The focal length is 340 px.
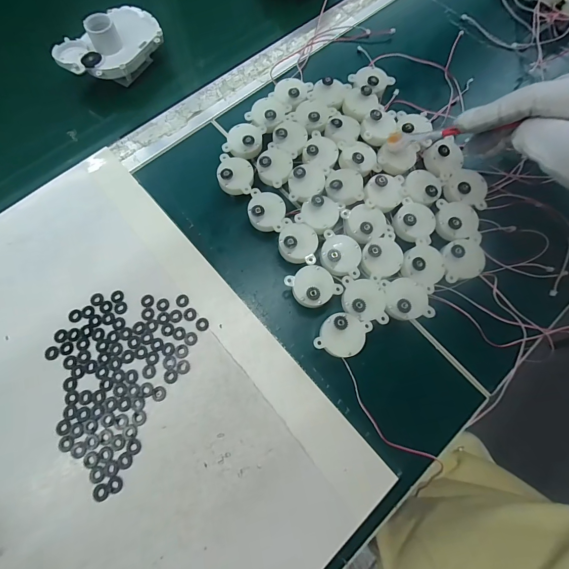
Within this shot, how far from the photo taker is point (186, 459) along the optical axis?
253 millimetres

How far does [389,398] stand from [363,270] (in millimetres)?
102

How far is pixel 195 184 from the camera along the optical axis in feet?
1.03

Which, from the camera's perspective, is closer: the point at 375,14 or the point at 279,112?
the point at 279,112

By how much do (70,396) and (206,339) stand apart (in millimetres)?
110

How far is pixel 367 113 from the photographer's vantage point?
305 millimetres

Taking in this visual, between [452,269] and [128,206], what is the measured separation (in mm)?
287

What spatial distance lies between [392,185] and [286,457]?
0.23 metres

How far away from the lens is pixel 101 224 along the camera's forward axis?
0.29 meters

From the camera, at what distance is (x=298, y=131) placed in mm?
302

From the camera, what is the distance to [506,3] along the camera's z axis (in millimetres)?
385

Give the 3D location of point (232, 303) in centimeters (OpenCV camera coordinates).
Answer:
(-4.5, 1.5, 28.4)

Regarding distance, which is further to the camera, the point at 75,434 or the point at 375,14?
the point at 375,14

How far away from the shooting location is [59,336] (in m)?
0.27

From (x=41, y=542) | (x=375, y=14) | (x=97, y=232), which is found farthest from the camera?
(x=375, y=14)

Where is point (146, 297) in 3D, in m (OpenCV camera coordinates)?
(-0.118, 0.010, 0.280)

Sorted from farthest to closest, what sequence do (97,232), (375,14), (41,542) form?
1. (375,14)
2. (97,232)
3. (41,542)

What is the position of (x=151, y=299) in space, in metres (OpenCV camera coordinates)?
(-0.113, 0.012, 0.279)

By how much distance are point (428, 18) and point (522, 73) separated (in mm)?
125

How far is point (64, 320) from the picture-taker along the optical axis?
0.27 metres

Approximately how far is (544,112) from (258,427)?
29.8 centimetres

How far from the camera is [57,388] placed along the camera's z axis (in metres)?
0.26

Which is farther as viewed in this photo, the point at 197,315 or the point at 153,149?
the point at 153,149
